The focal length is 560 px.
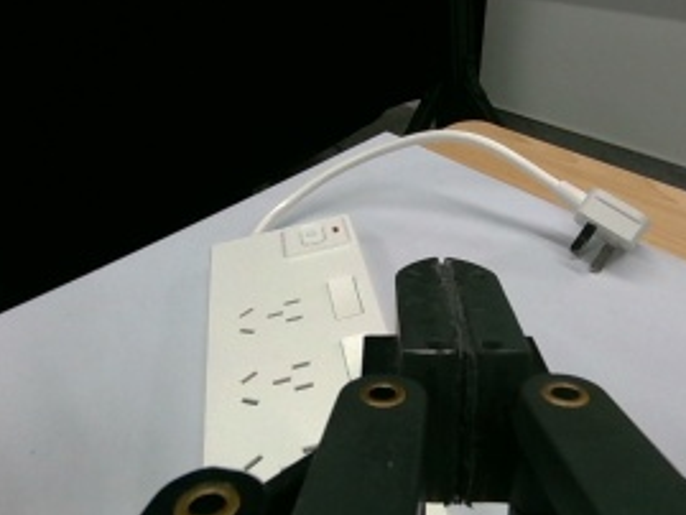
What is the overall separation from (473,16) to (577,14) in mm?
261

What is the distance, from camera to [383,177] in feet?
1.362

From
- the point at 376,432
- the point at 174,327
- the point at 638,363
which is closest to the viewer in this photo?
the point at 376,432

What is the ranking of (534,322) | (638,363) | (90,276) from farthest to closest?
(90,276)
(534,322)
(638,363)

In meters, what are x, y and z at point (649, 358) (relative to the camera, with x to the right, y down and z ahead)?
(0.141, 0.047, 0.243)

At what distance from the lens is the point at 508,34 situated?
1.431 m

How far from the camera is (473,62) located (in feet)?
4.278

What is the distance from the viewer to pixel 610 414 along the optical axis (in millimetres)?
63

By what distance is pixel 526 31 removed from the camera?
1389 mm

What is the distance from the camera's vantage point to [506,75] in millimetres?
1495

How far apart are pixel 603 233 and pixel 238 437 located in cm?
21.0

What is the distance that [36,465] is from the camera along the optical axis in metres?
0.264

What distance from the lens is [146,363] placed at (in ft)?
0.998

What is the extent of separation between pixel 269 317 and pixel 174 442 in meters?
0.071

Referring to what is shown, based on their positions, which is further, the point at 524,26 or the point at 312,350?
the point at 524,26

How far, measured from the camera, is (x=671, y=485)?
0.169 ft

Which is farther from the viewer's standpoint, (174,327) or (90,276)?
(90,276)

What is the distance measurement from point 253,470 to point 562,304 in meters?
0.172

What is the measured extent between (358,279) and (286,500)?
225mm

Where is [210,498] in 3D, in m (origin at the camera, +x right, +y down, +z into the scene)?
(-0.014, 0.026, 0.061)

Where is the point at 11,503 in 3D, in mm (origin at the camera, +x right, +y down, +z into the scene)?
(-143, 107, 250)

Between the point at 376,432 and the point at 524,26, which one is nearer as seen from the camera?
the point at 376,432

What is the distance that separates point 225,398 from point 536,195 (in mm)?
253
